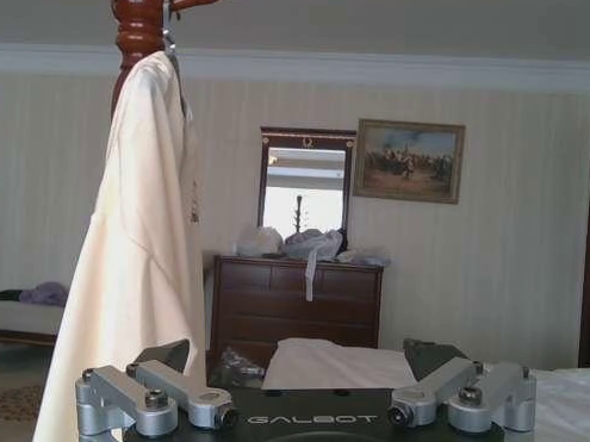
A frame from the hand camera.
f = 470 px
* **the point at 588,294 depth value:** 352.0 centimeters.
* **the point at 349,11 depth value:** 305.4 centimeters.
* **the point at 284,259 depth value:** 329.0 centimeters.
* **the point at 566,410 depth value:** 125.4 centimeters.
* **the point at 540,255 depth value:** 363.0 centimeters.
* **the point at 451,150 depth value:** 369.8 centimeters.
